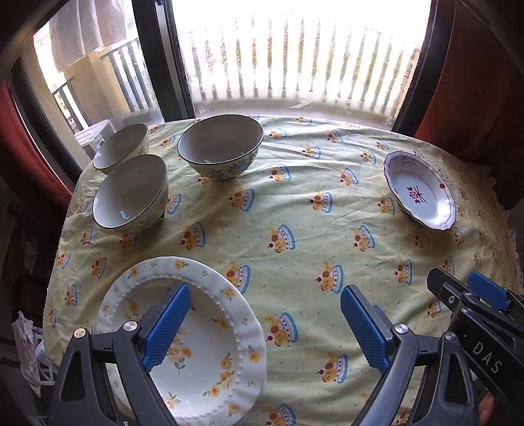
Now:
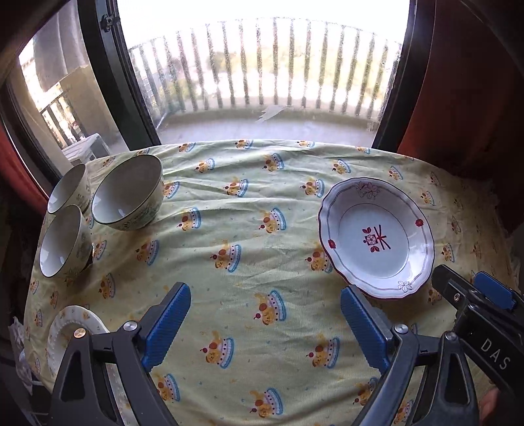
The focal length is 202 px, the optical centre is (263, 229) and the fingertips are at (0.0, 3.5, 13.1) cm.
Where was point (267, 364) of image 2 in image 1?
[369, 284]
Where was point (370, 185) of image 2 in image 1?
[408, 158]
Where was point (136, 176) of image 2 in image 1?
[222, 132]
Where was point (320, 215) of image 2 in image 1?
[384, 172]
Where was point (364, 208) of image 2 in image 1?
[405, 174]
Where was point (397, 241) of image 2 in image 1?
[429, 197]
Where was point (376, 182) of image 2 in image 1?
[411, 156]
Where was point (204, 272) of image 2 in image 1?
[305, 213]
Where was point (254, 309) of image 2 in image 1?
[352, 240]
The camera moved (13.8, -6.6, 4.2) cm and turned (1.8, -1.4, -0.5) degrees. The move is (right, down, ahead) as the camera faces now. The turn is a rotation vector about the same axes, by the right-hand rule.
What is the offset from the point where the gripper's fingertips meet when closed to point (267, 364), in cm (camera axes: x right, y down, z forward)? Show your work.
In image 1: (369, 284)
Lens distortion: too large to triangulate
Depth by eye ≈ 18.1 cm
Right of the camera ≈ 0.3 cm
Down from the camera ≈ 14.5 cm
From the fingertips = (right, down, depth) − fingertips = (0.3, 14.5, 18.1) − (0.0, 3.5, 13.1) = (0.3, 11.0, 5.0) cm
Is that point where the fingertips would close? no
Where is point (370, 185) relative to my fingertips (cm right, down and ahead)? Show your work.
In image 1: (408, 158)
Lens distortion: too large to triangulate
Depth by eye ≈ 26.1 cm
Right of the camera ≈ 15.7 cm
Down from the camera ≈ -6.4 cm
From the fingertips = (right, down, depth) − fingertips = (15.7, -6.4, 26.1) − (0.0, 3.5, 13.1) = (15.7, -9.9, 13.0) cm
Is that point where the fingertips would close? no
